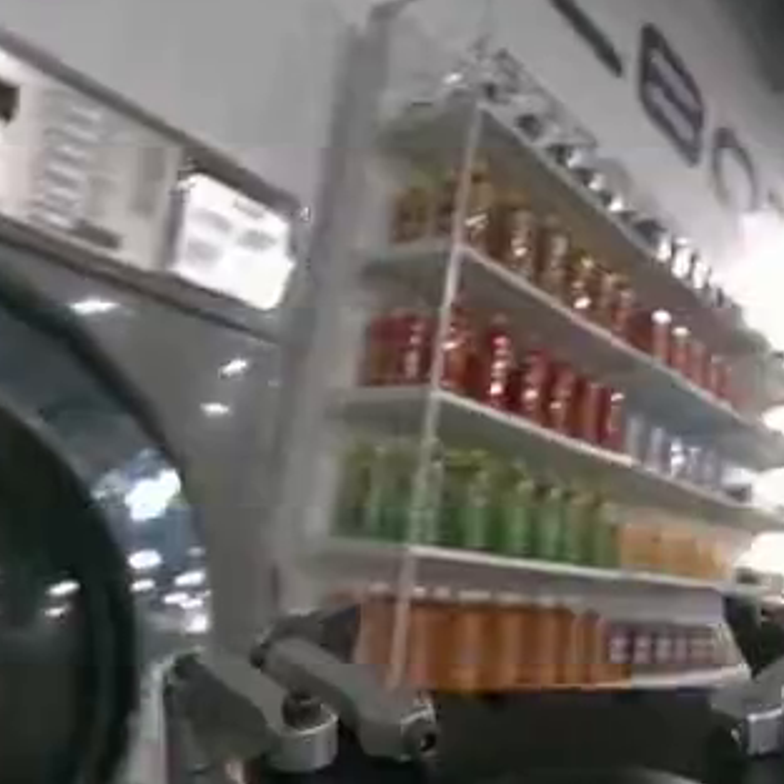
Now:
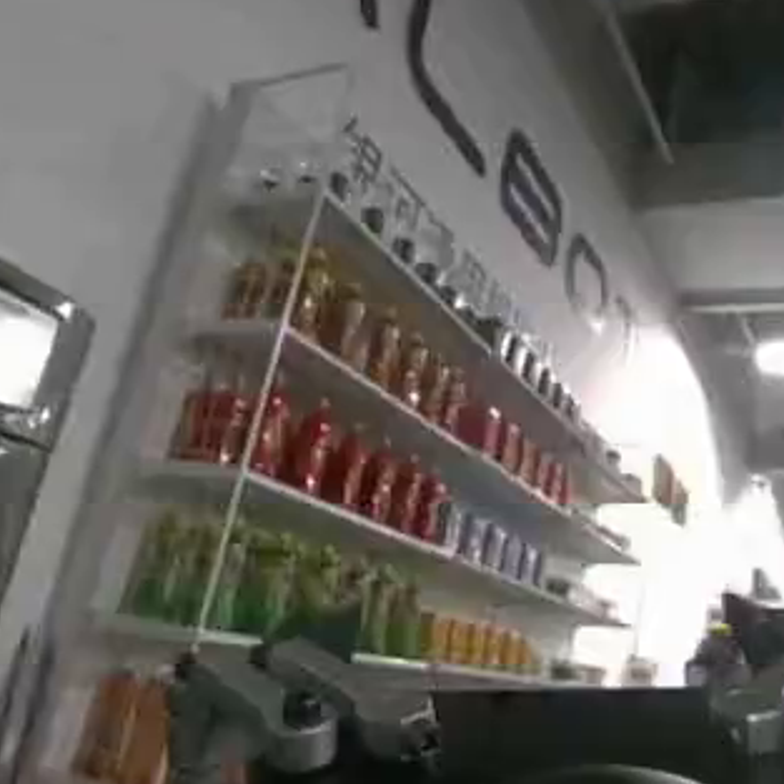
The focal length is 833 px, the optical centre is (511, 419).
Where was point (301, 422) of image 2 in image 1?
[479, 339]
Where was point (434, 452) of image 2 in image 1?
[607, 360]
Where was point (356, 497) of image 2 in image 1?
[539, 410]
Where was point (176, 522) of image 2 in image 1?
[372, 446]
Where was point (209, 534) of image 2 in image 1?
[406, 455]
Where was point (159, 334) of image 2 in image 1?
[335, 265]
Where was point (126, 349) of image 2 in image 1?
[308, 285]
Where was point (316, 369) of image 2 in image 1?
[490, 284]
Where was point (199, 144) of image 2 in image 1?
[349, 74]
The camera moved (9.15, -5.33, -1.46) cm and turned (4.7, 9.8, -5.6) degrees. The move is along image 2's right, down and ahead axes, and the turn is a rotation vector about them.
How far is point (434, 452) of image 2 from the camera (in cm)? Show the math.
In image 1: (607, 360)
Lens distortion: small
Without the rotation = (607, 360) rotated by (-4.7, -9.8, 5.6) degrees = (466, 431)
Disparity in x = 466 - 434 = 32 px
Pixels from centre = 466 - 511 = -45 px
Depth = (focal length * move right - pixels from centre * move ahead) / disparity = (833 * 9.15 - (-45) * (-1.46)) / 32 = (7621.95 - 65.7) / 32 = 7556.25 / 32 = 236.1 cm
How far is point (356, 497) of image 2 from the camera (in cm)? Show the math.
In image 1: (539, 410)
Lens distortion: small
Without the rotation = (539, 410) rotated by (-4.7, -9.8, 5.6) degrees = (393, 474)
Disparity in x = 393 - 356 = 37 px
Pixels from centre = 393 - 511 = -118 px
Depth = (focal length * move right - pixels from centre * move ahead) / disparity = (833 * 9.15 - (-118) * (-1.46)) / 37 = (7621.95 - 172.28) / 37 = 7449.67 / 37 = 201.3 cm
